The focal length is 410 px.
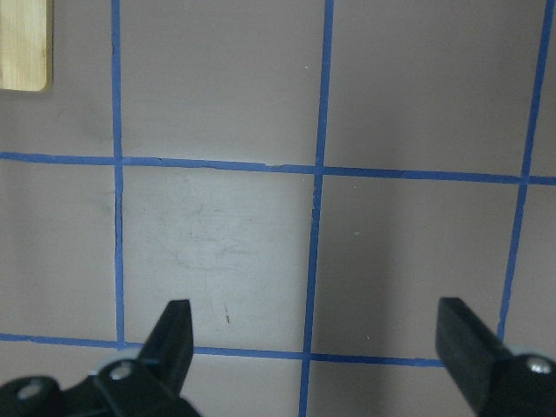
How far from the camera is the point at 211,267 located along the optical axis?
0.498 meters

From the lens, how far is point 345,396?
1.661ft

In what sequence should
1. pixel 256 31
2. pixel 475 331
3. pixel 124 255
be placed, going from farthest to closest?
pixel 124 255 → pixel 256 31 → pixel 475 331

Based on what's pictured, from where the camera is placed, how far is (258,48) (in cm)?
47.0

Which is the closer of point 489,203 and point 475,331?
point 475,331

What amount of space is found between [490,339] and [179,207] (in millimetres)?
423

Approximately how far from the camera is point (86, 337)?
0.511m

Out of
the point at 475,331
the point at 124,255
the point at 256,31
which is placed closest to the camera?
the point at 475,331

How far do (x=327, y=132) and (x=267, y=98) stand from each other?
0.081m

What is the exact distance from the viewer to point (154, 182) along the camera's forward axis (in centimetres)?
49.0

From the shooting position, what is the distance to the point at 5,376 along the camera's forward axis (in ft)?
1.703

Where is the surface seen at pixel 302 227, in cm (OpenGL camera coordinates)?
(2.9, -2.3, -49.0)

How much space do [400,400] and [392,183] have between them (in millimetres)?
272

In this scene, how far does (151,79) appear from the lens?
477 mm

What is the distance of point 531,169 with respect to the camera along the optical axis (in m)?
0.476

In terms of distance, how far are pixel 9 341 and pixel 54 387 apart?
20.70 inches

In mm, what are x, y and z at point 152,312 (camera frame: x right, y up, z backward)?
(-156, -130, -506)

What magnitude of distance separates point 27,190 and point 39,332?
0.180 m

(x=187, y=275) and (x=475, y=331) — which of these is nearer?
(x=475, y=331)

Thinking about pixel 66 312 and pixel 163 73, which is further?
pixel 66 312

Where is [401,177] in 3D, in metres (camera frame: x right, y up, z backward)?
(0.147, 0.036, -0.481)

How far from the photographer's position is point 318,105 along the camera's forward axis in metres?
0.475

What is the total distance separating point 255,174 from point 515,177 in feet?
1.006
